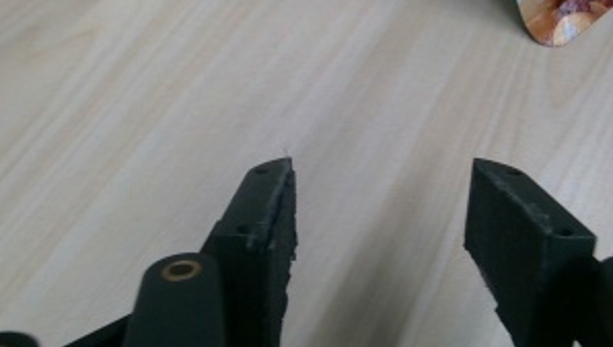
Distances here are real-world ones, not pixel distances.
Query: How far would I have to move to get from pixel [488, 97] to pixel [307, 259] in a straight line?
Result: 8.7 cm.
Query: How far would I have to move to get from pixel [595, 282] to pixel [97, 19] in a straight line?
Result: 18.9 cm.
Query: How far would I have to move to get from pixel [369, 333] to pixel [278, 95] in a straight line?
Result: 8.7 cm.
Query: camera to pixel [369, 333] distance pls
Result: 12.9 cm.
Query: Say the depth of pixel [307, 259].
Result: 13.9 cm.
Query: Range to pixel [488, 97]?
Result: 15.6 cm.
